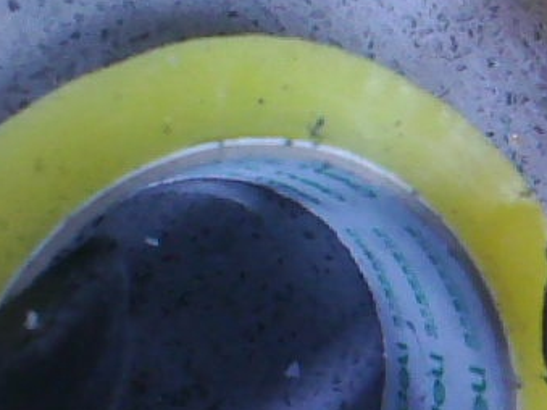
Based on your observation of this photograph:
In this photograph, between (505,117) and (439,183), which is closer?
(439,183)

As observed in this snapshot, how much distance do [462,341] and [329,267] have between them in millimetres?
36

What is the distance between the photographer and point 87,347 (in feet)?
0.36

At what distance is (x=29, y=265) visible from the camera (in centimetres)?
10.3

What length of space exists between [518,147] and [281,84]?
0.08m

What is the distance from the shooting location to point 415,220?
0.13 m

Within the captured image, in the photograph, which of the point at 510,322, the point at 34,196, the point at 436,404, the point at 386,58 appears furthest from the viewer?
the point at 386,58

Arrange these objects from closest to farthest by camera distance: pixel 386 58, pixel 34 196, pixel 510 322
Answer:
pixel 34 196, pixel 510 322, pixel 386 58

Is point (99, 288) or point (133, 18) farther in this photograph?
point (133, 18)

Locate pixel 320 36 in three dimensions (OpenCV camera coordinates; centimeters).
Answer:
(1.0, -3.5, 16.5)

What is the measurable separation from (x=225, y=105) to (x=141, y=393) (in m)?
0.07

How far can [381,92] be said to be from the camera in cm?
11.6

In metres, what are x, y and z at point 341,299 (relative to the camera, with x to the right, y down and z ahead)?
(0.014, 0.019, 0.165)

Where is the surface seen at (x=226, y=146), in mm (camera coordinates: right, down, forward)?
(-7, -8, 112)

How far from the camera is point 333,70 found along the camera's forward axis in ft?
0.38

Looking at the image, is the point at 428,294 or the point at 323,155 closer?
the point at 323,155

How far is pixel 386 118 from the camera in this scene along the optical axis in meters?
0.12

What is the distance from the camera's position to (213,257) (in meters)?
0.16

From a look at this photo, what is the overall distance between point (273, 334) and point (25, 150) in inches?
2.87

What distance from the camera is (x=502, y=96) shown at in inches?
6.91

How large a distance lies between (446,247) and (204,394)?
0.06 m

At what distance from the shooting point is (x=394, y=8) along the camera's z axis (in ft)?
0.56

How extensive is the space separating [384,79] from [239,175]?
0.126ft
